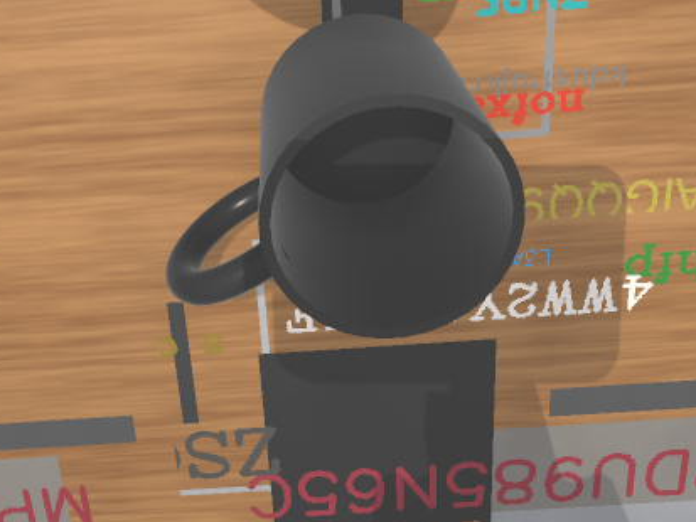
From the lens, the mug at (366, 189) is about 33.1 centimeters away.
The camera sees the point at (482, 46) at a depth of 31.7 centimeters.
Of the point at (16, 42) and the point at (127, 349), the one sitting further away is the point at (127, 349).
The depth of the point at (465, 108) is 23.5 centimeters.
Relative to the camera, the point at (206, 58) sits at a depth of 31.2 centimeters.
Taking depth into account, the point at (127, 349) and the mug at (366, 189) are 10.7 centimeters apart.
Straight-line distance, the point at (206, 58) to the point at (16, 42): 6.1 centimeters.
